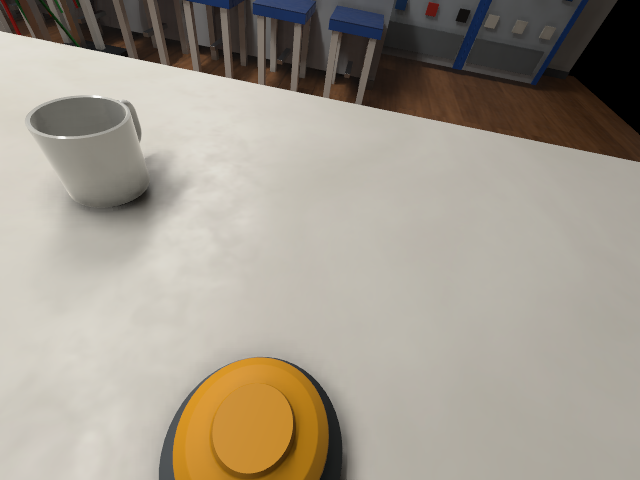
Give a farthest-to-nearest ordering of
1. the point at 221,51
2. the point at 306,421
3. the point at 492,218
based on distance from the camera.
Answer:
the point at 221,51 → the point at 492,218 → the point at 306,421

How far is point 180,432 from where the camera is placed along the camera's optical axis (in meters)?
0.18

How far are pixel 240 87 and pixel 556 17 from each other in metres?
3.71

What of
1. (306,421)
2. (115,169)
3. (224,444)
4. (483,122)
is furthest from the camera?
(483,122)

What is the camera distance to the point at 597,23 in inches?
132.13

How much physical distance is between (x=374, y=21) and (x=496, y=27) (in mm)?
1667

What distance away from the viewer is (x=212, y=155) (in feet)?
1.48

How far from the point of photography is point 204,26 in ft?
8.43

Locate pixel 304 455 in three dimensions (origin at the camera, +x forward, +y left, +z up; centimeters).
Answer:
(17.6, 0.9, -12.2)

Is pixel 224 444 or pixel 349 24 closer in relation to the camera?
pixel 224 444

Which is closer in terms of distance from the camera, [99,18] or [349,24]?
[349,24]

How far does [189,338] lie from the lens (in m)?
0.27

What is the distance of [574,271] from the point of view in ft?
1.28

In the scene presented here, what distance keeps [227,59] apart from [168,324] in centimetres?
258.1

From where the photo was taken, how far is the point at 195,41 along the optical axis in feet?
7.53

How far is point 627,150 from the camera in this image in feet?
8.54

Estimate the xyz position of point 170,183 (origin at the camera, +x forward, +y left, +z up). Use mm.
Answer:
(399, 192, 73)

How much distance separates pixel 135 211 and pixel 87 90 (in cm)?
33.1

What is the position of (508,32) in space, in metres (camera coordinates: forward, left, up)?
(3.014, -1.829, 2.013)

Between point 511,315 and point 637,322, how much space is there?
0.15 metres

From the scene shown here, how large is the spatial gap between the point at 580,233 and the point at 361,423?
1.393 ft

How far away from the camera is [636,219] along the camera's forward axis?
1.604 ft

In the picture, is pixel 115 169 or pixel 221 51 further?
pixel 221 51
